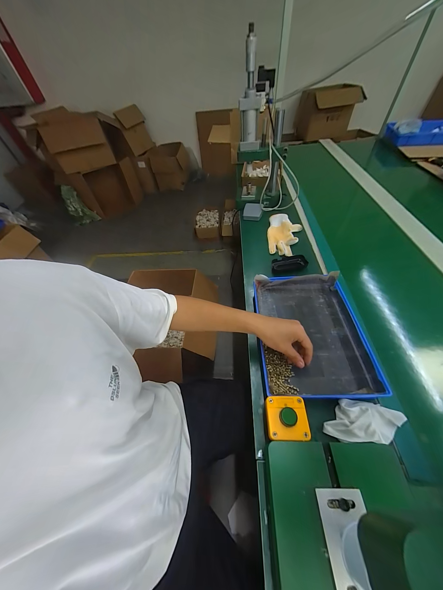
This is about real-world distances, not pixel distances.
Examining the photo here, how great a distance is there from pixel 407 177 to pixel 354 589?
1.750 meters

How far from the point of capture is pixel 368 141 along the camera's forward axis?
79.27 inches

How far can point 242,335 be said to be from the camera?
4.179 feet

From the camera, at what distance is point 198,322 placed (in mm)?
449

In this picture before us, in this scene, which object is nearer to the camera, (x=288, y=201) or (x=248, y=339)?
(x=248, y=339)

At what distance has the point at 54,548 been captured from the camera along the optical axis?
6.92 inches

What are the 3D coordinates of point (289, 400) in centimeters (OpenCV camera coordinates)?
(12.3, 19.3, 36.4)

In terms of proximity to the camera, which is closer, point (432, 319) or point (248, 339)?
point (248, 339)

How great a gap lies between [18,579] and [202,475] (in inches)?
40.80

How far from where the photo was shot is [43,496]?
0.171 meters

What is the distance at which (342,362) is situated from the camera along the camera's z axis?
1.475ft

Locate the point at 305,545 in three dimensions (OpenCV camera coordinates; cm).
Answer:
(10.9, 32.4, 25.7)

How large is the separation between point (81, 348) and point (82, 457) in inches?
4.32

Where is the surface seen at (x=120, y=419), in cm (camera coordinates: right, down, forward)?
(-12.8, 15.8, 25.2)

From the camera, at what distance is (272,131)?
2.588 ft

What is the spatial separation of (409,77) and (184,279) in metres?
2.224

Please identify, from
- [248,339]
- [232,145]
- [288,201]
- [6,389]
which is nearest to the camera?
[6,389]

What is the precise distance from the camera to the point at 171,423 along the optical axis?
0.437 m

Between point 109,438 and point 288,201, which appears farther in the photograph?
point 288,201

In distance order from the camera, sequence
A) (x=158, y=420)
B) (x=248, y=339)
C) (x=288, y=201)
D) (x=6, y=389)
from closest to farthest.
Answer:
(x=6, y=389) → (x=158, y=420) → (x=248, y=339) → (x=288, y=201)

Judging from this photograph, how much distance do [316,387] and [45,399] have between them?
44.7 centimetres

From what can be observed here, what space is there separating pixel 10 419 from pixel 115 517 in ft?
0.637

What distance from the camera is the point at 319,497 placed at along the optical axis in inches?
10.83
